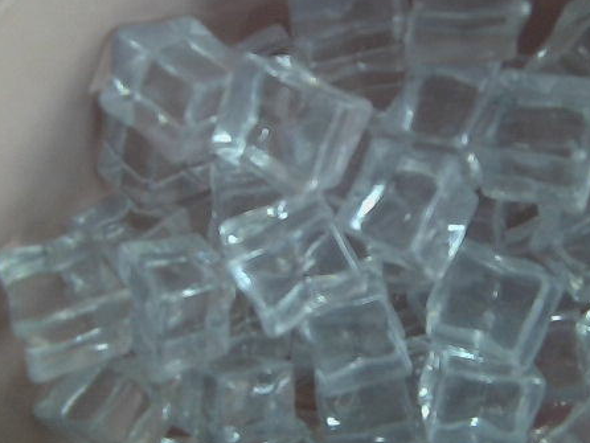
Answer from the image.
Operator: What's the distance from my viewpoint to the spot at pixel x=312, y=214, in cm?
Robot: 12.6 cm
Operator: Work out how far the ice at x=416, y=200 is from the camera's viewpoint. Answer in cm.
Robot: 12.5 cm
